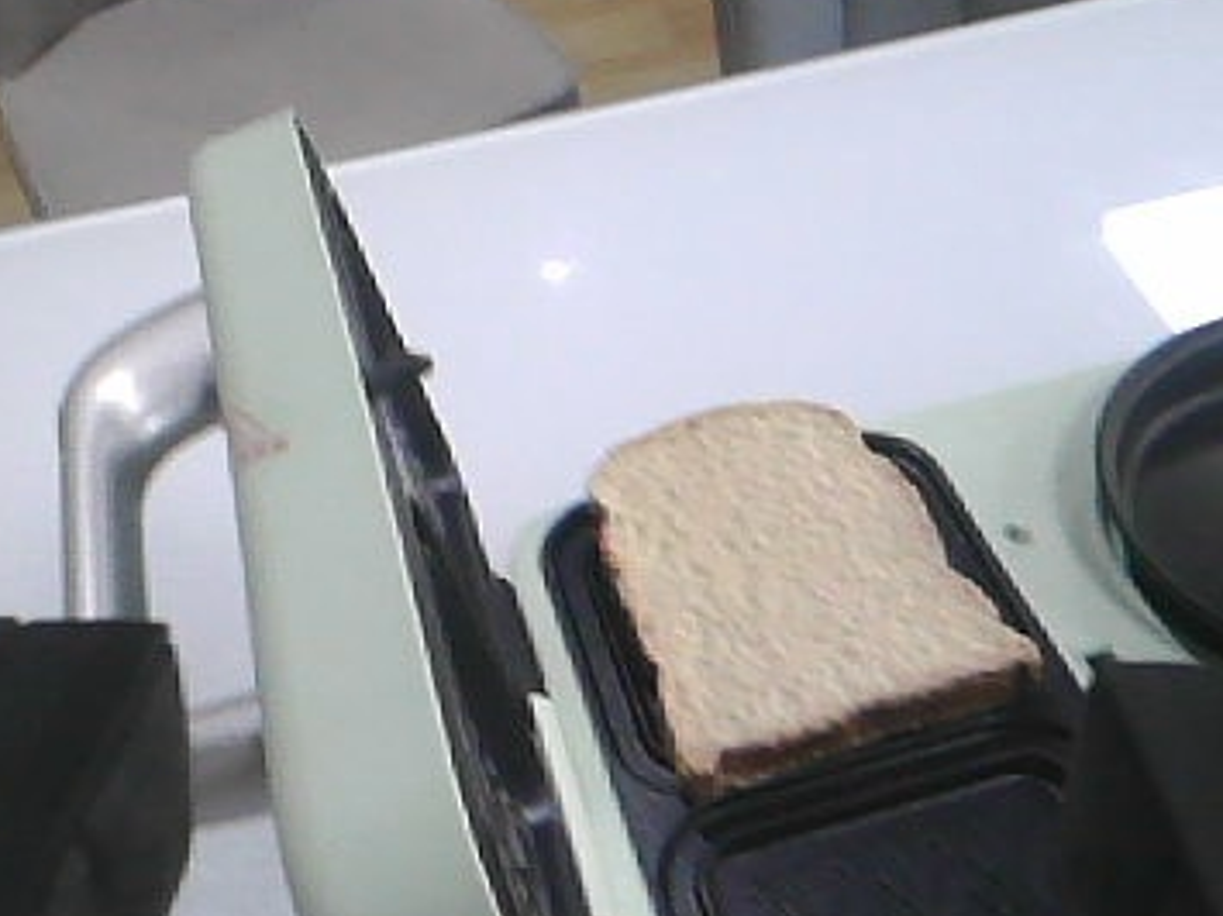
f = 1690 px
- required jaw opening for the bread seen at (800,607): 96 millimetres
